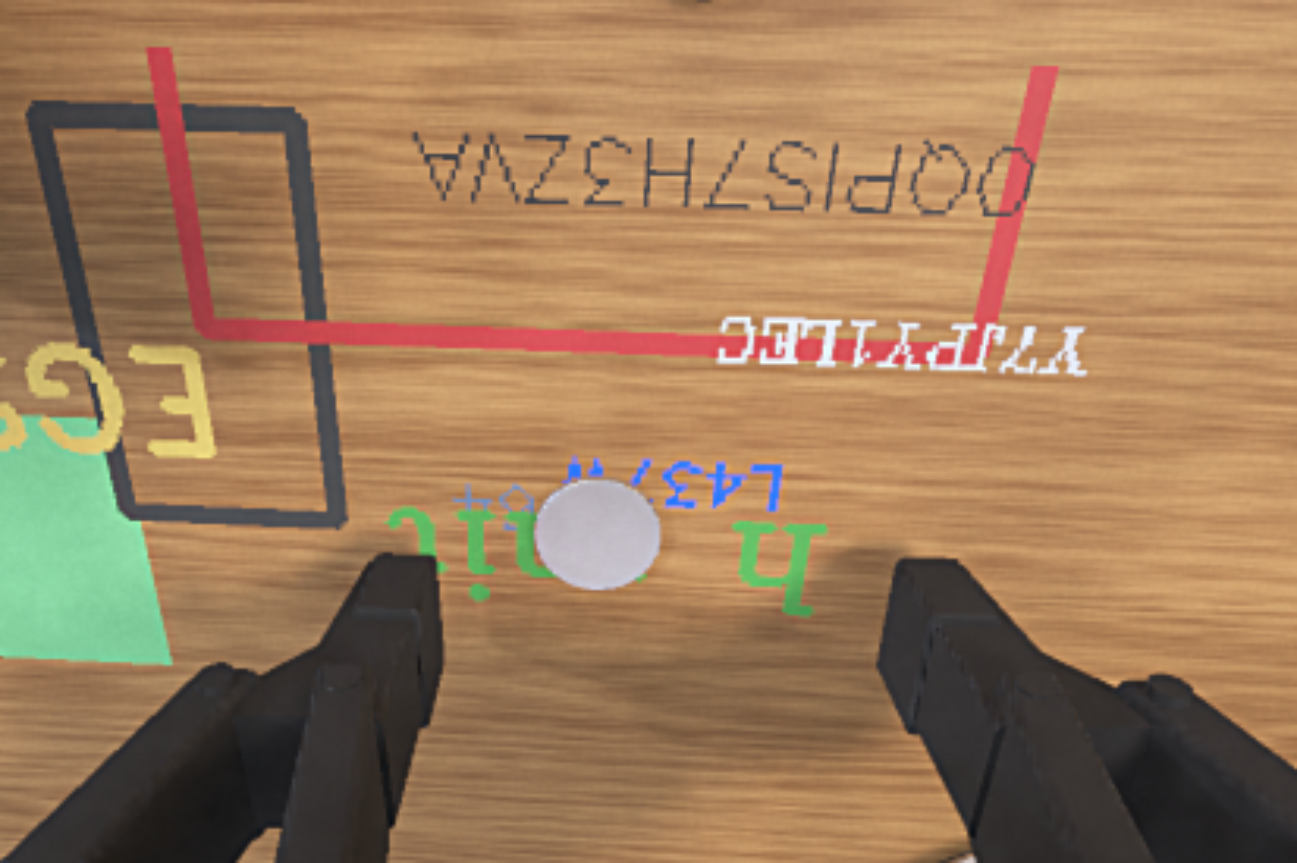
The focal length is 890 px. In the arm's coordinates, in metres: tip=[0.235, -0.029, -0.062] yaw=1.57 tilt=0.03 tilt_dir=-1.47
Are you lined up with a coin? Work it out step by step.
Coin: pixel (598, 531)
Spot straight below the gripper: (658, 574)
Error right in the image ≈ -0.010 m
Error up in the image ≈ 0.009 m
Image right, in the arm's axes = (cos(yaw), sin(yaw)) = (cos(1.57), sin(1.57)) = (0.001, 1.000)
Image up, in the arm's axes = (-sin(yaw), cos(yaw)) = (-1.000, 0.001)
Move = error right × image right + error up × image up = -0.010 × (0.001, 1.000) + 0.009 × (-1.000, 0.001) = (-0.009, -0.010) m
New position = tip + move = (0.235, -0.029) + (-0.009, -0.010) = (0.226, -0.039) m
Length of the move = √((-0.009)² + (-0.010)²) = 0.013 m
Lined up (within 0.02 m)? 0.013 < 0.02, so yes
